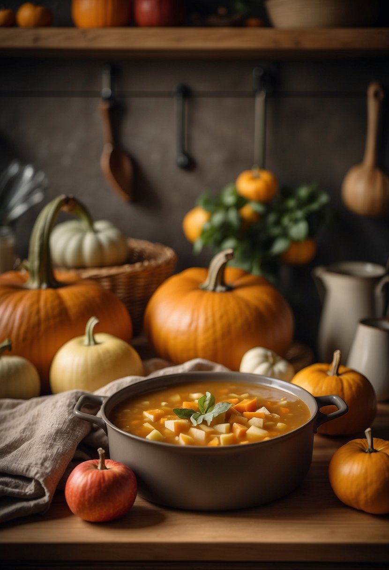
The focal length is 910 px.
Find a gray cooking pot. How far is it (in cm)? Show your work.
Position in the image: (217, 463)
Edges: (74, 412), (311, 456)
Apparent span = √((311 − 74)² + (456 − 412)²) = 241 px
Physical span ≈ 28.7 cm
Depth = focal length × physical span ÷ apparent span = 910 × 28.7 ÷ 241 = 108.4 cm
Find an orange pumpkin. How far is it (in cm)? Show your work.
Position in the image: (217, 315)
Edges: (145, 316), (292, 314)
Apparent span = √((292 − 145)² + (316 − 314)²) = 147 px
Physical span ≈ 23.8 cm
Depth = focal length × physical span ÷ apparent span = 910 × 23.8 ÷ 147 = 147.3 cm
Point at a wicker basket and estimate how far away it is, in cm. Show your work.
Position in the image: (135, 276)
Edges: (113, 292), (173, 250)
Apparent span = √((173 − 113)² + (292 − 250)²) = 73 px
Physical span ≈ 13.2 cm
Depth = focal length × physical span ÷ apparent span = 910 × 13.2 ÷ 73 = 164.5 cm
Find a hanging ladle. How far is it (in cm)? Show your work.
Position in the image: (110, 150)
Edges: (103, 66), (123, 199)
Apparent span = √((123 − 103)² + (199 − 66)²) = 134 px
Physical span ≈ 27.5 cm
Depth = focal length × physical span ÷ apparent span = 910 × 27.5 ÷ 134 = 186.8 cm
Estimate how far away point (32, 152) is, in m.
1.88
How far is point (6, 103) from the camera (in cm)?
185.1
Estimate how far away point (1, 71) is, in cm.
183.3
